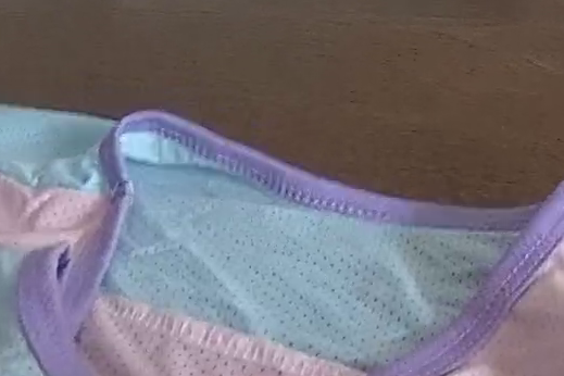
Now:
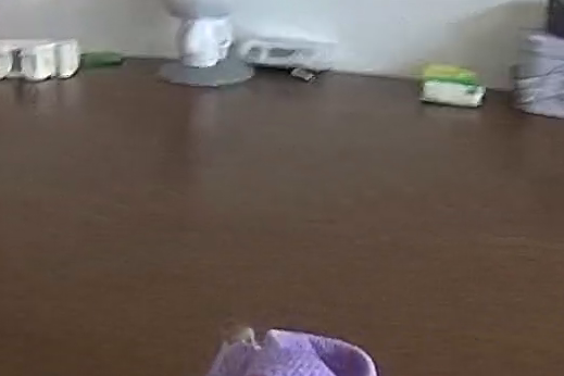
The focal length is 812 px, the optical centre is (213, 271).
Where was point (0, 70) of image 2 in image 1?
out of view
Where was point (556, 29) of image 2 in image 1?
out of view
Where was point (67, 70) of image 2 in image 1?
out of view
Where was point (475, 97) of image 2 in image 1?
out of view
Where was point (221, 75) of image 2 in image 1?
out of view
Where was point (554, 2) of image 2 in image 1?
out of view
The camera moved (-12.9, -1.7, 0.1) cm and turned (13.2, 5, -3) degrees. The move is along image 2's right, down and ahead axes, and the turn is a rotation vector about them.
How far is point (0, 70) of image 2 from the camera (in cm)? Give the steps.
In image 1: out of view, so can't triangulate
Depth by eye ≈ 72.5 cm
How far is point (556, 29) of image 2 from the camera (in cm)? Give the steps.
In image 1: out of view, so can't triangulate
Depth by eye ≈ 60.5 cm
